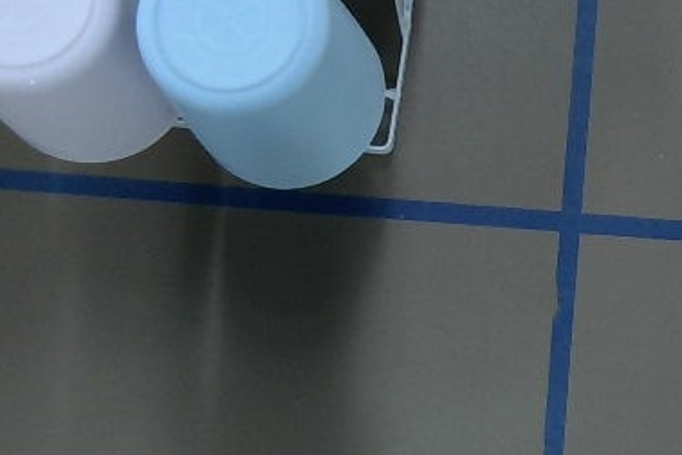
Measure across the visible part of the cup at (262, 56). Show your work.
Actual size ≈ 5.8 cm
Edge pixels: (184, 116), (338, 0)
Apparent size = √((338 - 184)² + (116 - 0)²) = 193 px
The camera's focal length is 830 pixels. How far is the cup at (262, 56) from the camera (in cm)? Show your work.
Depth = focal length · actual size / apparent size = 830 · 5.8 / 193 = 24.9 cm
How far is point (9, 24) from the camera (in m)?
0.24
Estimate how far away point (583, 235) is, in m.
0.40
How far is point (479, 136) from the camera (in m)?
0.40
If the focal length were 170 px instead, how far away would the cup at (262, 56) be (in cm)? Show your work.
Depth = focal length · actual size / apparent size = 170 · 5.8 / 193 = 5.1 cm
